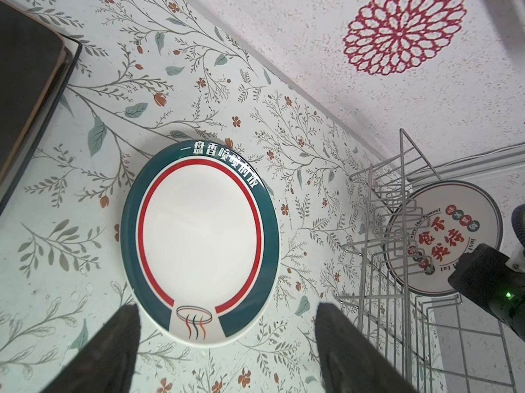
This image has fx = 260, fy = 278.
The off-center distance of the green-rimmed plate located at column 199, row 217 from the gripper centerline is 31 millimetres to the left.
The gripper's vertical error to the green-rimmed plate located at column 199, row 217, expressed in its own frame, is 100 millimetres down.
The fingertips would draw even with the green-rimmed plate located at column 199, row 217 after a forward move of 191 millimetres.
